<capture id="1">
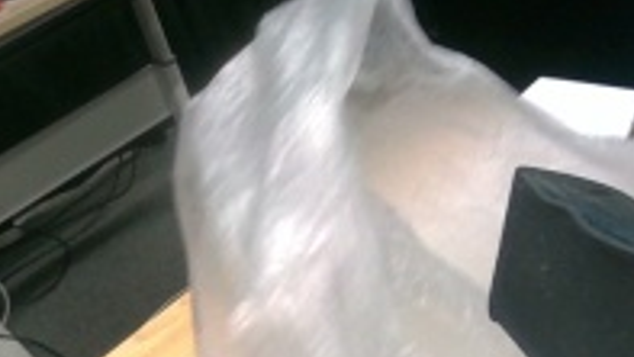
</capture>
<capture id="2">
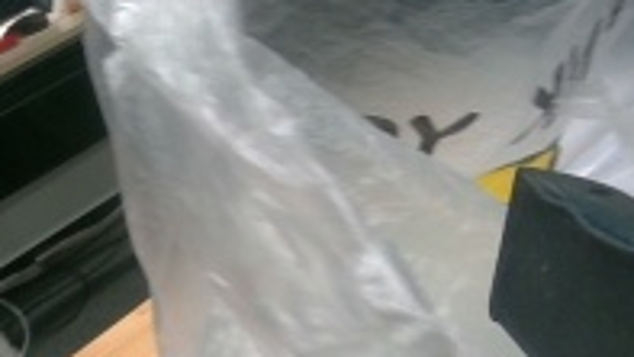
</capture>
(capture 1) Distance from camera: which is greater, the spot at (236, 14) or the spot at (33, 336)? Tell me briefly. The spot at (236, 14) is further.
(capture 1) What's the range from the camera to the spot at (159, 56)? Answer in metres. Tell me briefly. It's about 1.80 meters away.
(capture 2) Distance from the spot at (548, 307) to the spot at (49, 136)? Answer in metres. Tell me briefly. About 1.77 meters apart.
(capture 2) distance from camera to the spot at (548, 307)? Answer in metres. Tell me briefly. Estimated at 0.10 meters.
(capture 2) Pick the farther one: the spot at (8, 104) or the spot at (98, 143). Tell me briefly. The spot at (98, 143), I'd say.
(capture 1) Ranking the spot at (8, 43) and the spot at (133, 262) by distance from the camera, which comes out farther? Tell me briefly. The spot at (133, 262) lies farther out.
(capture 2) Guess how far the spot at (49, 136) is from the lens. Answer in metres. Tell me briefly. Approximately 1.72 meters.
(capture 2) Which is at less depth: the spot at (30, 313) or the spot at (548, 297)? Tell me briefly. The spot at (548, 297) is in front.
